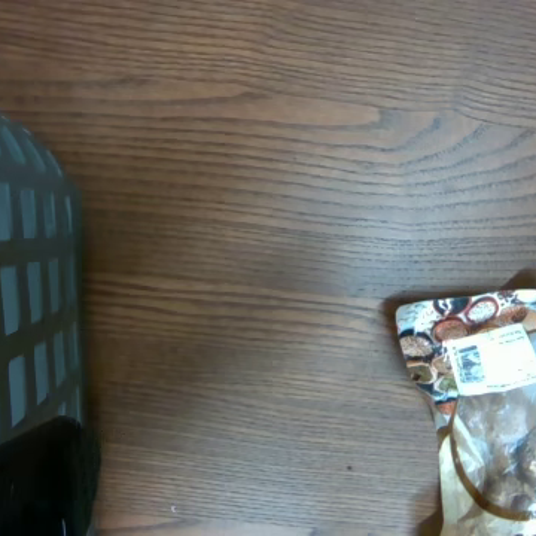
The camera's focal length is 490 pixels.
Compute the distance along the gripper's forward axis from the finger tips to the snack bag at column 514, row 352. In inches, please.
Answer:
7
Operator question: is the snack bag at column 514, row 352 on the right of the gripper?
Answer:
Yes
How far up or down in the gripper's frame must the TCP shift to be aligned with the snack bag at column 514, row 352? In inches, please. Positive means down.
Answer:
4
